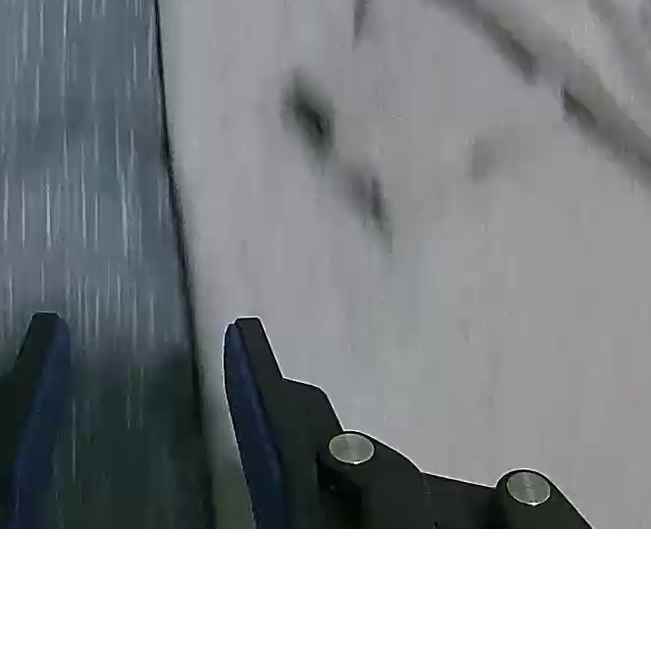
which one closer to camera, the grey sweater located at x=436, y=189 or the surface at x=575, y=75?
the grey sweater located at x=436, y=189
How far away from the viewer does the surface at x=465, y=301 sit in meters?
about 0.239 m
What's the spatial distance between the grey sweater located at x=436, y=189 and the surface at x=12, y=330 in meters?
about 0.167 m
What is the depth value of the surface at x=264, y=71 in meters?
about 0.206 m
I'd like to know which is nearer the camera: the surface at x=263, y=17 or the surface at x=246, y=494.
the surface at x=246, y=494
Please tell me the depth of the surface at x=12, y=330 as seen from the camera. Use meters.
about 0.142 m
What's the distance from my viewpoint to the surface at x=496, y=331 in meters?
about 0.246 m
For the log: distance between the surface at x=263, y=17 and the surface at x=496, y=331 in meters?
about 0.155 m
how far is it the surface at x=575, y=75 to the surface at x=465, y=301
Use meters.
about 0.183 m
